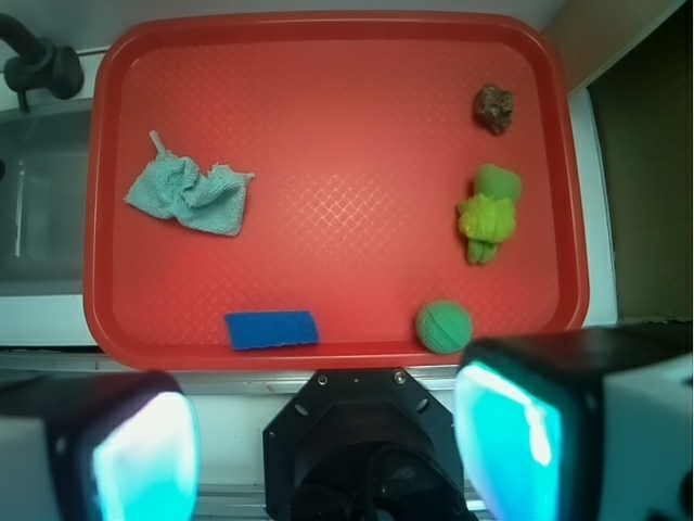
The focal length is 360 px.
I'm checking: the red tray near (325, 43) further than 58cm from the camera?
1: Yes 2: No

2: No

Is the yellow-green plush turtle near (489, 212) more in the foreground than the point at (240, 87)?
1: No 2: Yes

2: Yes

Straight-line distance, the red tray near (325, 43) to the crumpled pale-teal cloth near (191, 197)?
1: 18.6cm 2: 9.0cm

1: 18.6cm

Along the viewing direction, how far away is the blue sponge near (270, 328)?
1: 40.6cm 2: 28.1cm

2: 28.1cm

Depth reading at the green ball near (444, 326)?
1: 25.7cm 2: 13.6cm 3: 48.9cm 4: 92.8cm

1: 25.7cm

